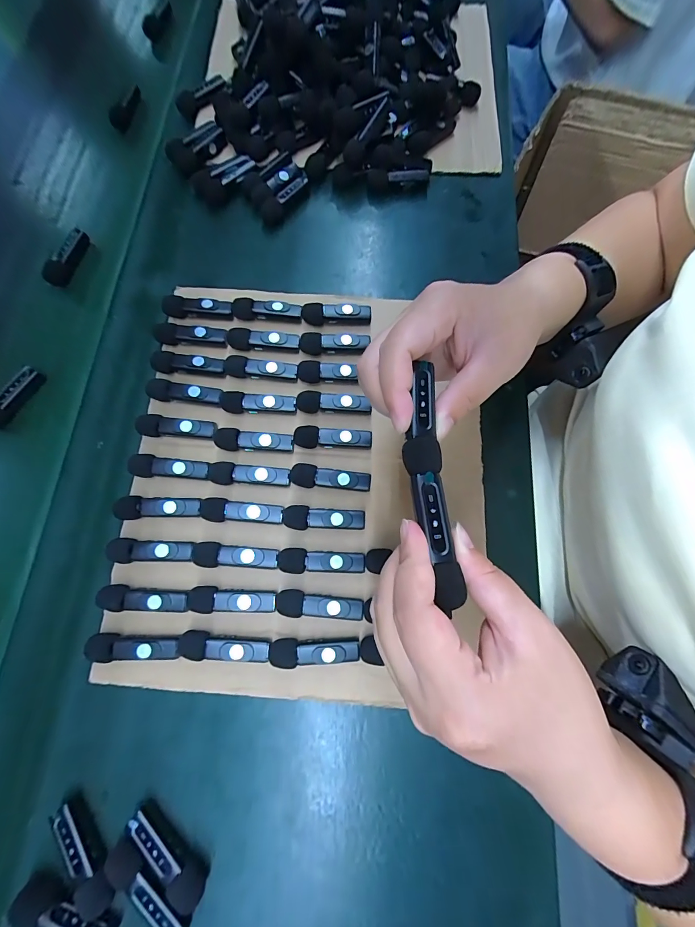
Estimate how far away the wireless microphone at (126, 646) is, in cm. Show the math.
Edges: (84, 648), (178, 648)
Real span parallel to the image plane ≈ 6.9 cm
Span in pixels = 178 − 84 = 94 px
Focal length ≈ 360 px
Depth = focal length × real span / span in pixels = 360 × 6.9 / 94 = 26.4 cm
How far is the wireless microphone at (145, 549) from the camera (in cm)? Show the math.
Edges: (106, 551), (192, 551)
Real span parallel to the image plane ≈ 6.7 cm
Span in pixels = 192 − 106 = 86 px
Depth = focal length × real span / span in pixels = 360 × 6.7 / 86 = 28.0 cm
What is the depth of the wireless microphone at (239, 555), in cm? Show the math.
Edges: (191, 555), (277, 557)
Real span parallel to the image plane ≈ 6.7 cm
Span in pixels = √((277 − 191)² + (557 − 555)²) = 86 px
Depth = focal length × real span / span in pixels = 360 × 6.7 / 86 = 28.0 cm
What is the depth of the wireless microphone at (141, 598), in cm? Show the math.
Edges: (95, 598), (187, 600)
Real span parallel to the image plane ≈ 6.9 cm
Span in pixels = √((187 − 95)² + (600 − 598)²) = 92 px
Depth = focal length × real span / span in pixels = 360 × 6.9 / 92 = 27.0 cm
